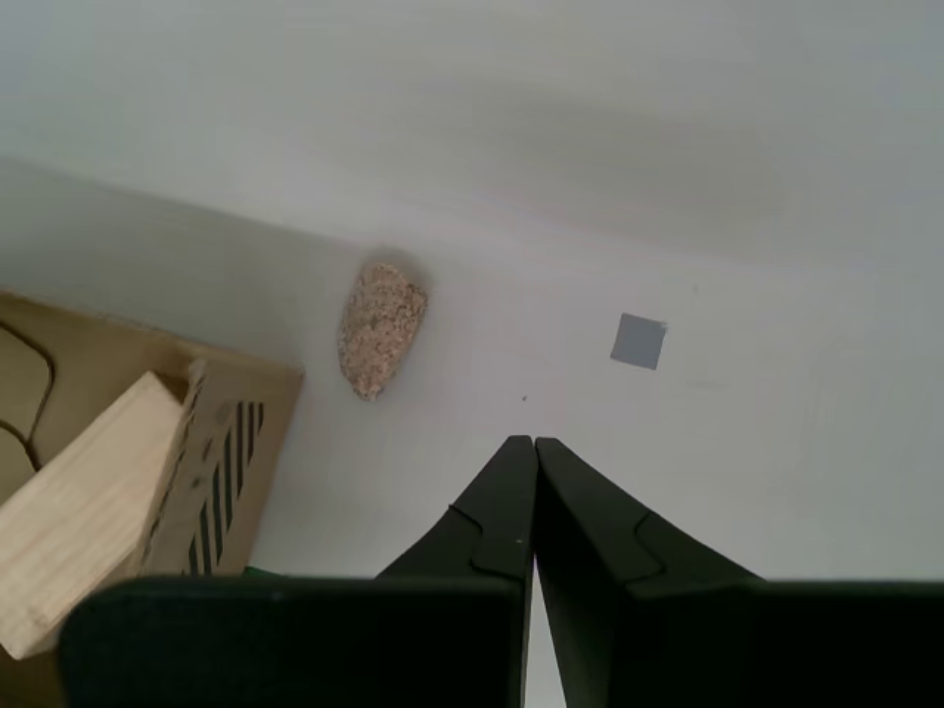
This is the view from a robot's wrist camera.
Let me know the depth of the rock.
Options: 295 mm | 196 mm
295 mm
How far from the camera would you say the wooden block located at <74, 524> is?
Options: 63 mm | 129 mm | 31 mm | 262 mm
262 mm
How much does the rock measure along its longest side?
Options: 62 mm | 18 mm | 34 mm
62 mm
